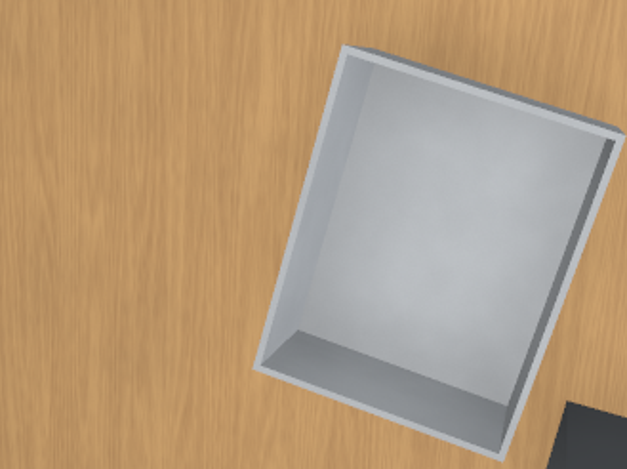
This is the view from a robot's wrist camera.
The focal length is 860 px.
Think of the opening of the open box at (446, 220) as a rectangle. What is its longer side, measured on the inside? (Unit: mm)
132
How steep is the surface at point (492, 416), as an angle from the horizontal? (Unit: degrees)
90
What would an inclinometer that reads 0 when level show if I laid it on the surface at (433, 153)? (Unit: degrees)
0
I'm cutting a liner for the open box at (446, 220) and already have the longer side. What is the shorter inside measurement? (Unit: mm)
105
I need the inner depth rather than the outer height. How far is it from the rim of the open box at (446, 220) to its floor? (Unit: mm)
52
